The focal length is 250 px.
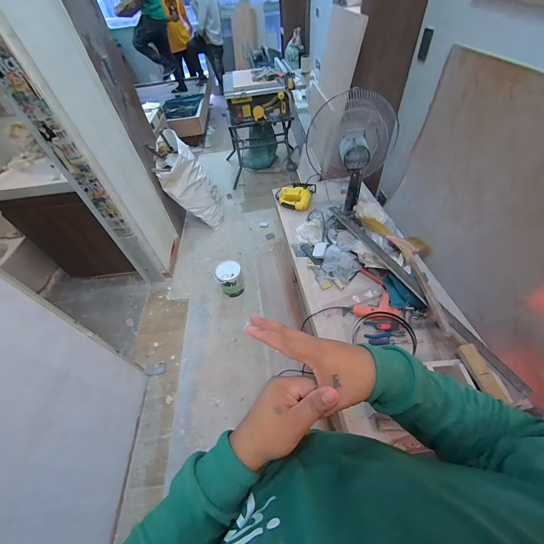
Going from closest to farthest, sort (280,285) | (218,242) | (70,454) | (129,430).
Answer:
(70,454)
(129,430)
(280,285)
(218,242)

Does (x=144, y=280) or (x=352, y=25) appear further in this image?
(x=144, y=280)

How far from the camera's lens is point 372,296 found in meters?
1.063

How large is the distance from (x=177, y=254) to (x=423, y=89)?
1871 millimetres

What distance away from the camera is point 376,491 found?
0.227 m

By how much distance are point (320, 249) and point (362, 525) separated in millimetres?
1080

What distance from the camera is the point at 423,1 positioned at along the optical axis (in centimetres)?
118.7

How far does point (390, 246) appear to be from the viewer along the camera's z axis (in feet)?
3.920

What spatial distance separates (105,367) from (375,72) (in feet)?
6.863

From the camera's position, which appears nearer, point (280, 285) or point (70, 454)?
point (70, 454)

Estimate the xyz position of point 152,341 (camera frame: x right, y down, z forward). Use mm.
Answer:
(-757, 442, 1597)

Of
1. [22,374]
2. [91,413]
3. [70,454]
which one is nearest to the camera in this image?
[22,374]

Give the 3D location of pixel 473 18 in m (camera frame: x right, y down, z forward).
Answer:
(0.789, -0.992, 0.987)

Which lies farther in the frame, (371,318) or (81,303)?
(81,303)

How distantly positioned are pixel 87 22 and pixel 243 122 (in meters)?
1.183

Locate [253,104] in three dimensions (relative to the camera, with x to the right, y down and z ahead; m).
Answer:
(-0.155, -1.411, 2.117)

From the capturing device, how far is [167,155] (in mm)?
1830

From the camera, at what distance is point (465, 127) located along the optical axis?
103.4cm

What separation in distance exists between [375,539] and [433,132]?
1537 mm

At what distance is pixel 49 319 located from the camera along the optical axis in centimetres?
89.5

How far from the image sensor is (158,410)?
136.6 cm

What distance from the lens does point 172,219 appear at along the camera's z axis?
201.3 centimetres

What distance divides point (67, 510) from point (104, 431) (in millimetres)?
238
